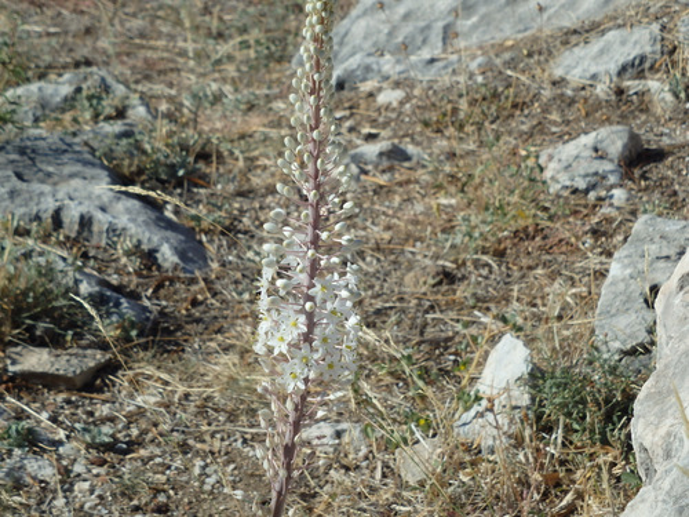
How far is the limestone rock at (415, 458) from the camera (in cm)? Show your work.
Edge pixels: (418, 442), (418, 484)
True span ≈ 18.8 cm
Span in the image = 484 - 442 = 42 px
Focal length ≈ 710 px
Distance = focal length × true span / span in the image = 710 × 18.8 / 42 = 317.8 cm
